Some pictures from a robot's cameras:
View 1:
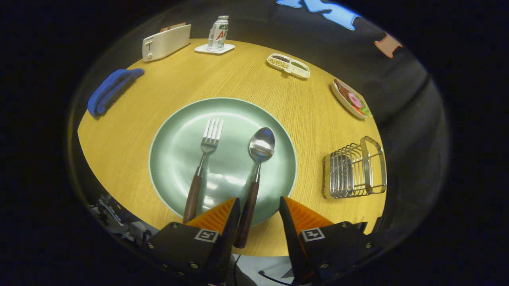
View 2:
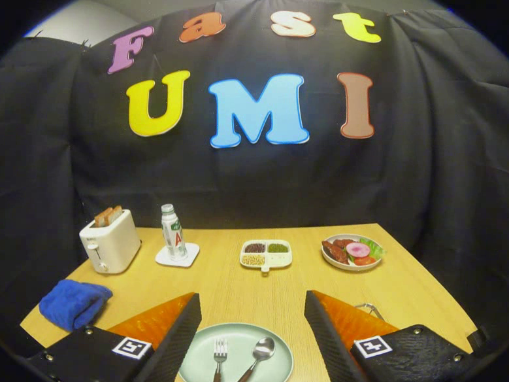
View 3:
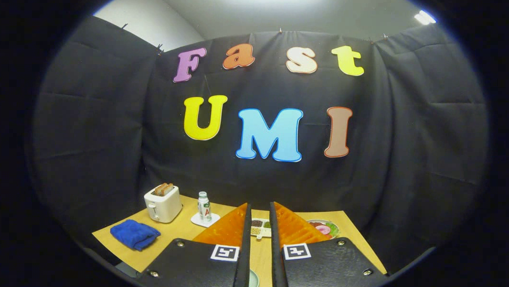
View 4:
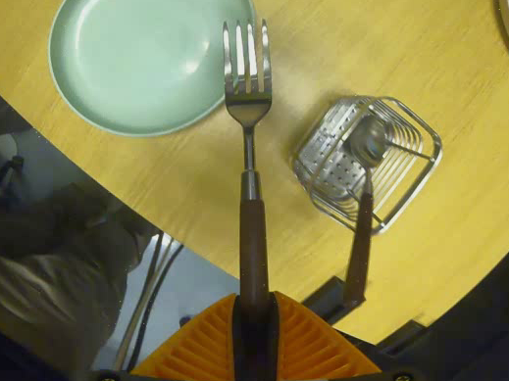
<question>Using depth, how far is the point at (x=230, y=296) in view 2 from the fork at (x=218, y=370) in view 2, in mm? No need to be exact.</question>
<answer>Approx. 236 millimetres</answer>
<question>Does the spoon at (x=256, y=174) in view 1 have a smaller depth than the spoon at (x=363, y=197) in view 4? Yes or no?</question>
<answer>Yes</answer>
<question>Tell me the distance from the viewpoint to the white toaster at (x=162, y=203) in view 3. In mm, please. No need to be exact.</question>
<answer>Approx. 596 millimetres</answer>
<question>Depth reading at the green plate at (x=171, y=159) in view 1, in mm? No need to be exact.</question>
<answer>Approx. 151 millimetres</answer>
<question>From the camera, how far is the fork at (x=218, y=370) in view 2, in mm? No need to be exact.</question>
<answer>Approx. 226 millimetres</answer>
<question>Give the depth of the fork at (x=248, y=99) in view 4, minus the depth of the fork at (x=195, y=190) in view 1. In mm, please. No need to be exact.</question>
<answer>47 millimetres</answer>
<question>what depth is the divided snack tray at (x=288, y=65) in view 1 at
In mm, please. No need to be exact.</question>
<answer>Approx. 347 millimetres</answer>
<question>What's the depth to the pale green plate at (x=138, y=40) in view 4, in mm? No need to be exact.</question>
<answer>Approx. 259 millimetres</answer>
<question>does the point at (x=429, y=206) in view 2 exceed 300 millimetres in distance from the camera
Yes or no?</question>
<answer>Yes</answer>
